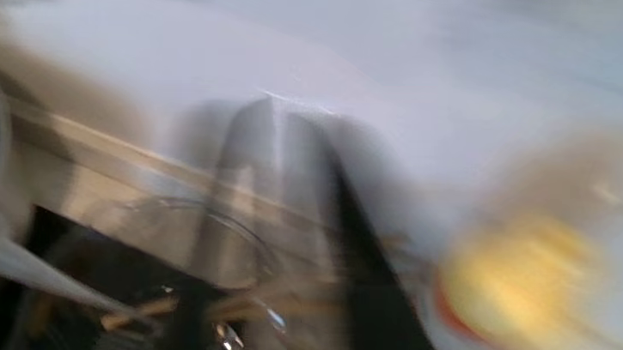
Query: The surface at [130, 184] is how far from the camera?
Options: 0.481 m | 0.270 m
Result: 0.481 m
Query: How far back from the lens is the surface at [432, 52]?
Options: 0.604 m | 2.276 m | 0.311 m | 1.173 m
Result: 0.311 m
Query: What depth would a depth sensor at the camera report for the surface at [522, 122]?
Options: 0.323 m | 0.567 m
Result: 0.323 m
